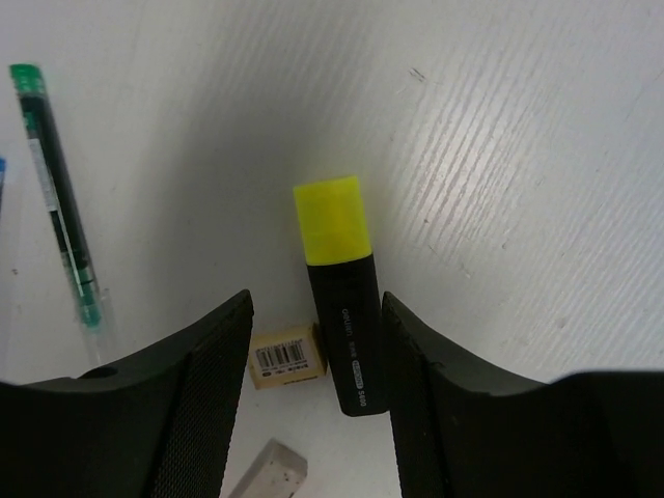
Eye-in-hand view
So how far is point x=285, y=419 from point x=266, y=267? Measure in m. A rough figure will do. Estimated: 0.08 metres.
How much distance separates the camera from point x=272, y=446? Measure in m. A rough figure will do. 0.20 metres.
So how far away from us is point x=285, y=419 in this picture? Measure in m. A rough figure will do. Roughly 0.20 metres.
Say how far point x=272, y=446 is from point x=64, y=172. Measure in m. A rough figure will do. ~0.16 metres
need distance point x=617, y=363 to point x=294, y=317
Measure in m. A rough figure will do. It comes to 0.15 metres.
the depth at point x=64, y=172? Measure in m. A rough figure will do. It's 0.17 metres away.
How far off is point x=617, y=363 from whoever took this picture? Measure in m. A rough figure will do. It's roughly 0.18 metres from the lens.
